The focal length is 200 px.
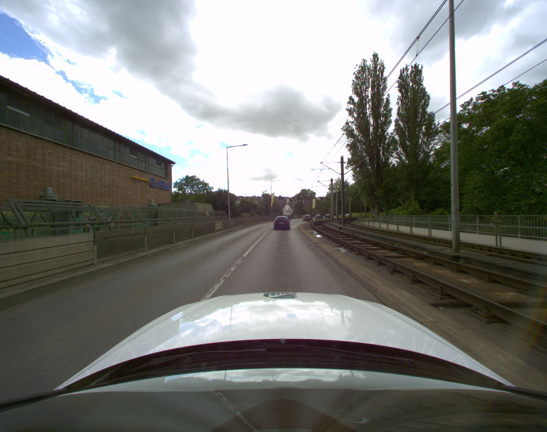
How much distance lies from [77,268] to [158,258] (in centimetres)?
241

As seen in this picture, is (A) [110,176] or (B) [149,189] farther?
(B) [149,189]

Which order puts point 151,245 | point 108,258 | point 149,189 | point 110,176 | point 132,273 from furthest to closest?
1. point 149,189
2. point 110,176
3. point 151,245
4. point 108,258
5. point 132,273

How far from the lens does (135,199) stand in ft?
67.6

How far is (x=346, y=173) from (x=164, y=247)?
17243mm

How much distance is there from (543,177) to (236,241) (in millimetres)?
34437

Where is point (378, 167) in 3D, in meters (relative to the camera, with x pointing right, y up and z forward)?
(20.12, 9.25, 40.82)

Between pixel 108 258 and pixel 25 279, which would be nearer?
pixel 25 279

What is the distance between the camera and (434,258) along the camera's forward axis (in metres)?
5.82

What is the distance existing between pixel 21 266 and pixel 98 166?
16.3m

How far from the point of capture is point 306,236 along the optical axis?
14.4 m

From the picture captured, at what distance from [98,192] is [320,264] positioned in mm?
18931

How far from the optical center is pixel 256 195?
6419 centimetres

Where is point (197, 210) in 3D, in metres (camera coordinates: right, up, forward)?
(-7.63, 0.43, 19.46)

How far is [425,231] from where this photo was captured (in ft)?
52.7

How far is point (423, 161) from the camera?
1209 inches

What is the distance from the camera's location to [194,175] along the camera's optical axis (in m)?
49.2

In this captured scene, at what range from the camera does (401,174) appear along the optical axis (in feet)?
108

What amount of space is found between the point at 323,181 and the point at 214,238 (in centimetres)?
2302

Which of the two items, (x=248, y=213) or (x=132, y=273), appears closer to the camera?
(x=132, y=273)

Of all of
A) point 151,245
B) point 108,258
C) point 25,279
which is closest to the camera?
point 25,279

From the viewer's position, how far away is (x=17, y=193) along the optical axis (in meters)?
11.3

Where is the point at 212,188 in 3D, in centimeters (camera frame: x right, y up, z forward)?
(-1590, 638, 5046)
